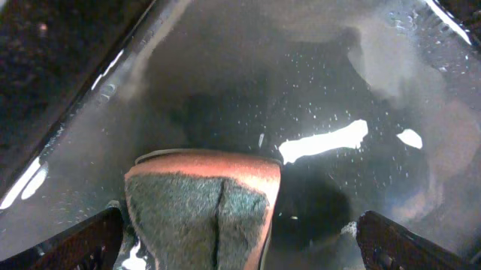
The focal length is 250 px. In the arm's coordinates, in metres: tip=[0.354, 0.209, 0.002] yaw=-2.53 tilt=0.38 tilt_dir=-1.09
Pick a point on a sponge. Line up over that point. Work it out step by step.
Sponge: pixel (201, 206)
Where the gripper would land: (239, 222)
Gap right in the image ≈ -0.013 m
Gap up in the image ≈ 0.011 m
Image right, in the arm's axes = (cos(yaw), sin(yaw)) = (cos(-2.53), sin(-2.53)) = (-0.819, -0.574)
Image up, in the arm's axes = (-sin(yaw), cos(yaw)) = (0.574, -0.819)
Move = gap right * image right + gap up * image up = -0.013 * (-0.819, -0.574) + 0.011 * (0.574, -0.819) = (0.017, -0.002) m
New position = tip + move = (0.354, 0.209) + (0.017, -0.002) = (0.371, 0.207) m
Distance to move = sqrt(0.017^2 + (-0.002)^2) = 0.017 m
Lined up to begin with (within 0.02 m)? 0.017 < 0.02, so yes
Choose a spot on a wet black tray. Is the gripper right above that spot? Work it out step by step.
Wet black tray: pixel (316, 89)
Where the gripper would land: (239, 222)
Gap right in the image ≈ 0.031 m
Gap up in the image ≈ 0.053 m
Image right, in the arm's axes = (cos(yaw), sin(yaw)) = (cos(-2.53), sin(-2.53)) = (-0.819, -0.574)
Image up, in the arm's axes = (-sin(yaw), cos(yaw)) = (0.574, -0.819)
Move = gap right * image right + gap up * image up = 0.031 * (-0.819, -0.574) + 0.053 * (0.574, -0.819) = (0.005, -0.061) m
New position = tip + move = (0.354, 0.209) + (0.005, -0.061) = (0.359, 0.148) m
Distance to move = sqrt(0.005^2 + (-0.061)^2) = 0.061 m
Lined up (within 0.02 m)? 0.061 >= 0.02, so no
